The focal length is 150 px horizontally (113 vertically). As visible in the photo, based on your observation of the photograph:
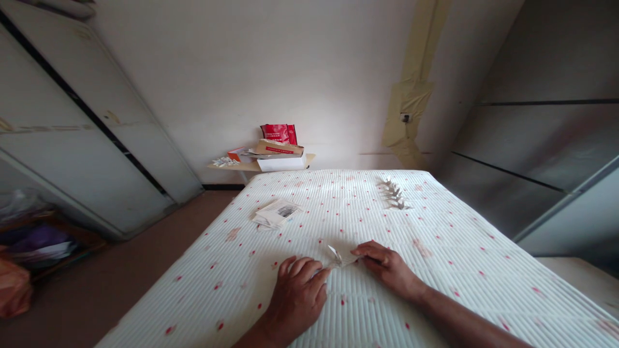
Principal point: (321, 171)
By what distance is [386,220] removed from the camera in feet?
1.471

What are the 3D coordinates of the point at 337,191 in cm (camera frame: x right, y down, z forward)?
(6.4, 10.5, 60.8)

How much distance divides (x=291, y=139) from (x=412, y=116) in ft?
3.124

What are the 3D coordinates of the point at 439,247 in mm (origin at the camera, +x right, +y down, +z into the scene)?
(278, 238, 359)

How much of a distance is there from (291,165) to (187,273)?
2.418 feet

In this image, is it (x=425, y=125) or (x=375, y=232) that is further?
(x=425, y=125)

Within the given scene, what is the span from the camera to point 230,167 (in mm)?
1148

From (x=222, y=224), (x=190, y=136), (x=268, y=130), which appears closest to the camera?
(x=222, y=224)

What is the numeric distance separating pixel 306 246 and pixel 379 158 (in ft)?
4.128

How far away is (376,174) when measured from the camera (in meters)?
0.714

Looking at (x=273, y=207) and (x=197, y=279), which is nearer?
(x=197, y=279)

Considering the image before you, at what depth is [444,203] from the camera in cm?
50.5

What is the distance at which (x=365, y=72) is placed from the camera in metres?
1.092

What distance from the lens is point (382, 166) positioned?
4.744 ft

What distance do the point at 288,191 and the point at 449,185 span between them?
140.9 centimetres

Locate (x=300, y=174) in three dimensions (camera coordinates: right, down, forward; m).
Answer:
(-0.105, 0.018, 0.753)

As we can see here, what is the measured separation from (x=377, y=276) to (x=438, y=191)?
48.3 centimetres

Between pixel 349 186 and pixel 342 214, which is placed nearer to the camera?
pixel 342 214

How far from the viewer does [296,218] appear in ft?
1.567

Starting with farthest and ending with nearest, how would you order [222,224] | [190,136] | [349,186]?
1. [190,136]
2. [349,186]
3. [222,224]

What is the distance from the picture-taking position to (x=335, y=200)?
557 millimetres

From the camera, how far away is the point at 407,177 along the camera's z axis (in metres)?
0.674

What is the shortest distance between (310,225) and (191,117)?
172.0 centimetres
